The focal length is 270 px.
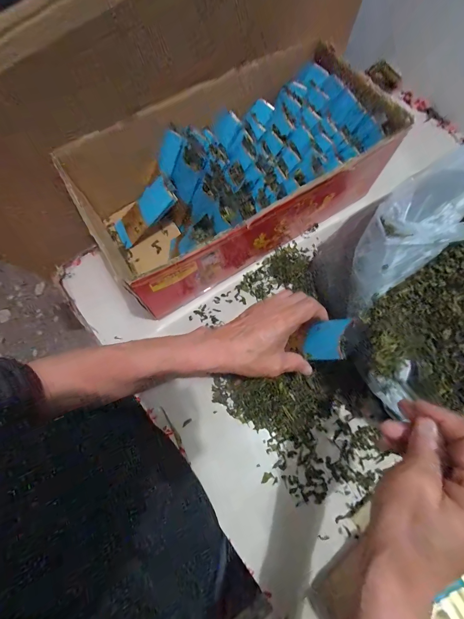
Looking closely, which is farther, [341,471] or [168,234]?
[168,234]

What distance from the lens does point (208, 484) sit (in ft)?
1.212

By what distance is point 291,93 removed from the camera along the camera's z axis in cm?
44.4

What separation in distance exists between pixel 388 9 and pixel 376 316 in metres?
0.597

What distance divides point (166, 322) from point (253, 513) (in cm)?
29.0

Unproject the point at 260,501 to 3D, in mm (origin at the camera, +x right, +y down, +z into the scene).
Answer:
(37, 255, 363)

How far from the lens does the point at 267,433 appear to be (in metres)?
0.385

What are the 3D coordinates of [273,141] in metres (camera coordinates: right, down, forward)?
(0.063, -0.257, 0.420)

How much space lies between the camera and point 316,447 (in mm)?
381

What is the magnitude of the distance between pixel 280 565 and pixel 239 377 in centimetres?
23.0

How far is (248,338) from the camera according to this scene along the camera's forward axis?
301 millimetres

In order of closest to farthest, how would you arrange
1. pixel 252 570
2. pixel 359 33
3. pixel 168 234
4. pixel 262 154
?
pixel 252 570
pixel 262 154
pixel 168 234
pixel 359 33

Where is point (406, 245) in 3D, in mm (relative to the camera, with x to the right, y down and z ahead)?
(202, -74, 317)

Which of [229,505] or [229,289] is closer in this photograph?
[229,505]

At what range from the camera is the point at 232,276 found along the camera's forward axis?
0.462 meters

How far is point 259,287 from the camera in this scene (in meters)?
0.458

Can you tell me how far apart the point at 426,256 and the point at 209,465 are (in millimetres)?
382

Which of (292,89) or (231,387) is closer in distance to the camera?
(231,387)

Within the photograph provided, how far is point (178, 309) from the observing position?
43.8 centimetres

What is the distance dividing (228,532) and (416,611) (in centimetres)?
23.2

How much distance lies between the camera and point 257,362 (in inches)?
11.78

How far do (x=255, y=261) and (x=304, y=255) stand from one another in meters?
0.086

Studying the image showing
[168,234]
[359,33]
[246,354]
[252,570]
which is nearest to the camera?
[246,354]
